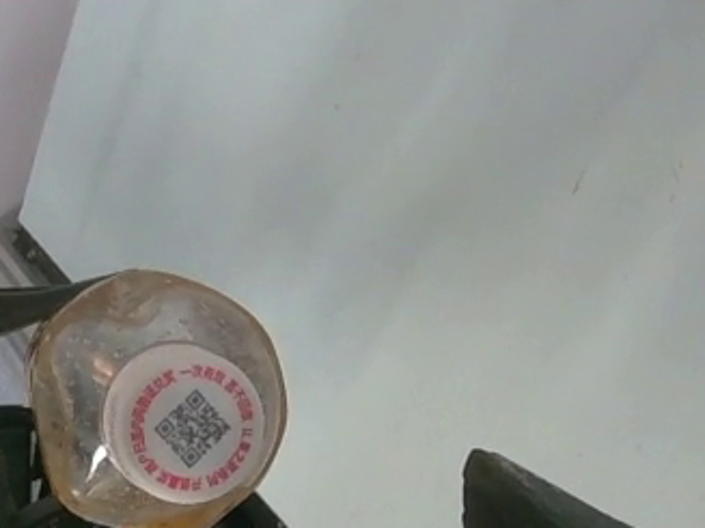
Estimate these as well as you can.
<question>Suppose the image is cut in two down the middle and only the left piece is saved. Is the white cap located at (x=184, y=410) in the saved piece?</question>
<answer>yes</answer>
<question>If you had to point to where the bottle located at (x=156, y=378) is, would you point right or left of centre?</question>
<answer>left</answer>
